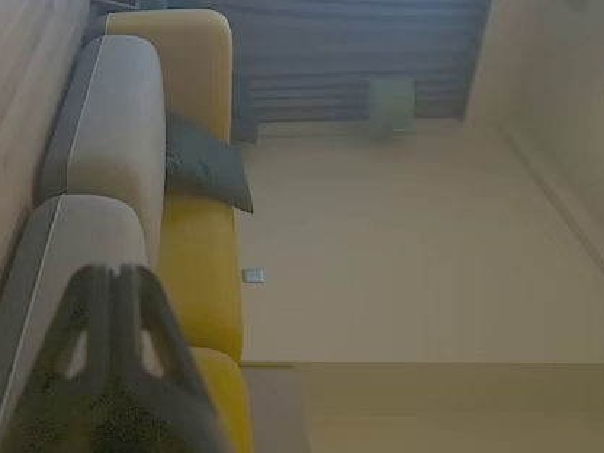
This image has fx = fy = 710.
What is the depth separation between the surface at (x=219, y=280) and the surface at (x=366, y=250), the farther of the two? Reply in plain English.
Behind the surface at (x=219, y=280), at a greater camera distance, sits the surface at (x=366, y=250), by 0.98 m.
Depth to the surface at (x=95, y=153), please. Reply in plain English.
The depth of the surface at (x=95, y=153) is 2.10 m.
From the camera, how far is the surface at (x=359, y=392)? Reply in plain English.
The camera sees the surface at (x=359, y=392) at a depth of 3.03 m.
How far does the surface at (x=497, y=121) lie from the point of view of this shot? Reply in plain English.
The distance between the camera and the surface at (x=497, y=121) comes out to 4.91 m.
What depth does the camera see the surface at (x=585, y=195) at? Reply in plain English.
The distance between the lens and the surface at (x=585, y=195) is 4.32 m.
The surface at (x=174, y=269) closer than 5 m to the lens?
Yes
